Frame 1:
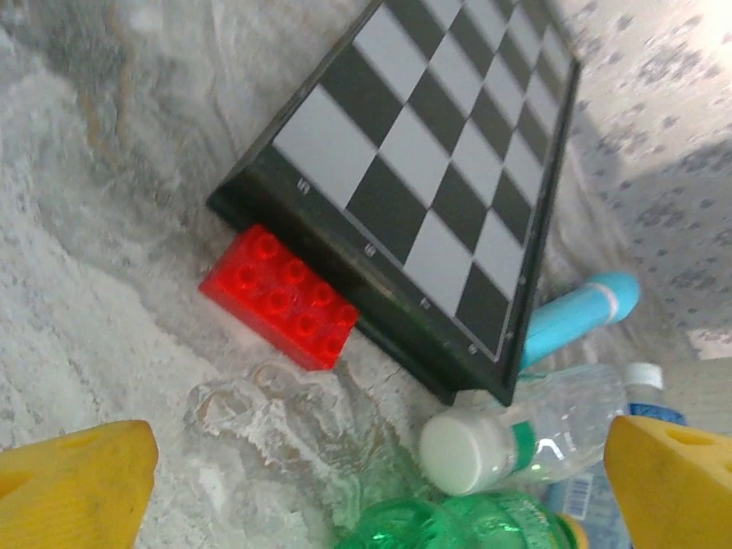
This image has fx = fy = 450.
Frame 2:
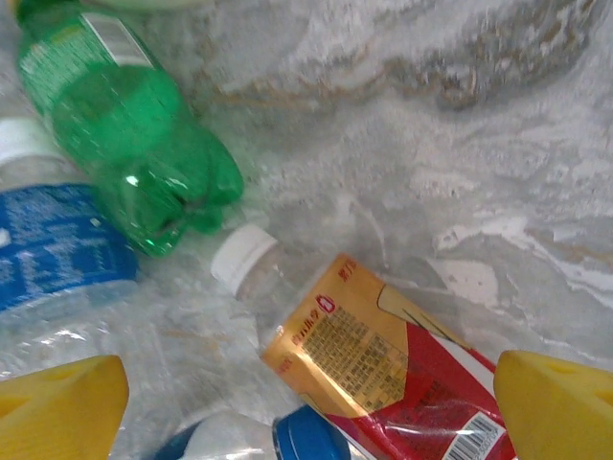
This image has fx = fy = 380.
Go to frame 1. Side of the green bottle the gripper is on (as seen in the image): left
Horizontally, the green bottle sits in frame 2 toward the left.
